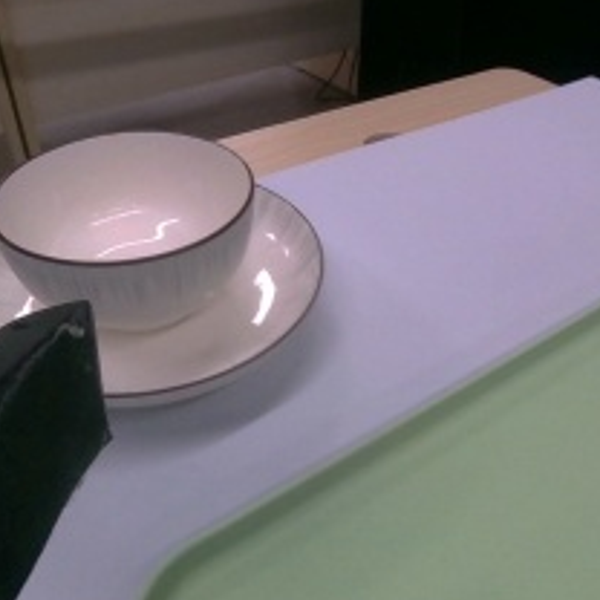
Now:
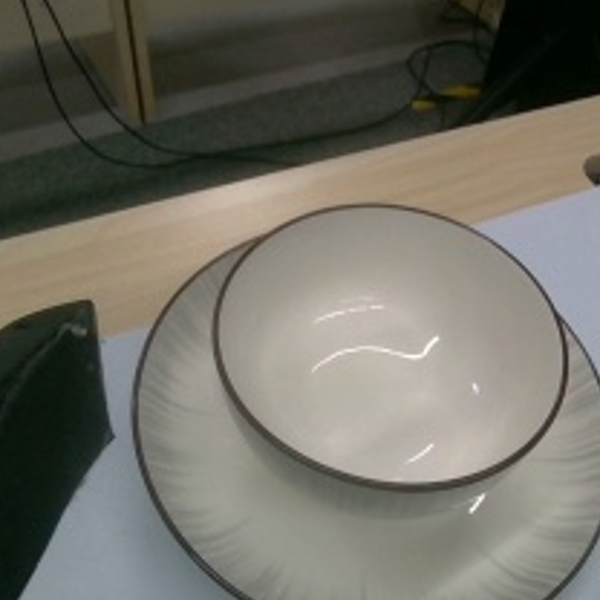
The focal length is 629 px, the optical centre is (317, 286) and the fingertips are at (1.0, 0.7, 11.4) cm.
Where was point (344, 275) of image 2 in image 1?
[101, 188]
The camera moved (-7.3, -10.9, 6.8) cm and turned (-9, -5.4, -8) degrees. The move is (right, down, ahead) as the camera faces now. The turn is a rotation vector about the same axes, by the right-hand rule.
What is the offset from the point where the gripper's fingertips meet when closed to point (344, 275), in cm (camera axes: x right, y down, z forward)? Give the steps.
In image 1: (101, 188)
Lens distortion: small
Corrected for the turn = (101, 188) rotated by (9, 5.4, 8) degrees = (181, 62)
Parallax in y = 62 - 275 = -213 px
Pixels from centre = 62 - 286 = -224 px
Depth = (focal length · move down - pixels from centre · move ahead) / parallax = (629 · (-10.9) - (-224) · 6.8) / (-213) = (-6856.1 - (-1523.2)) / (-213) = -5332.9 / (-213) = 25.0 cm
Right of the camera = (x - centre x) · depth / focal length = (344 - 317) · 25.0 / 629 = 1.1 cm
Down from the camera = (y - centre y) · depth / focal length = (275 - 286) · 25.0 / 629 = -0.4 cm
From the fingertips = (right, down, depth) - fingertips = (1.1, -0.4, 25.0) - (1.0, 0.7, 11.4) = (0.1, -1.1, 13.6) cm
Would closing now pinch that exact spot? no
